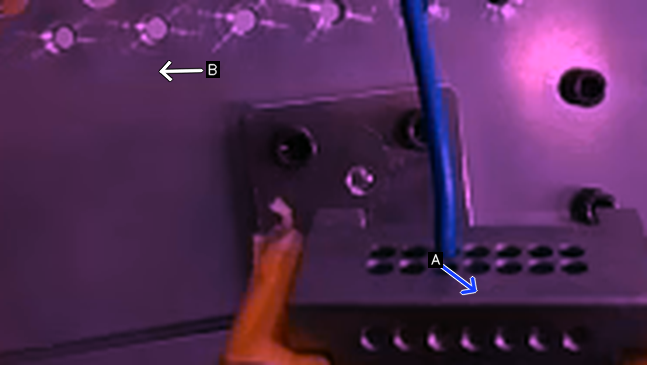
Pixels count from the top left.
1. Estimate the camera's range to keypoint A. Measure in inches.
4.4
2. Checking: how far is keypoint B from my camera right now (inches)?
9.6
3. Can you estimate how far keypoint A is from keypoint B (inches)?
5.8
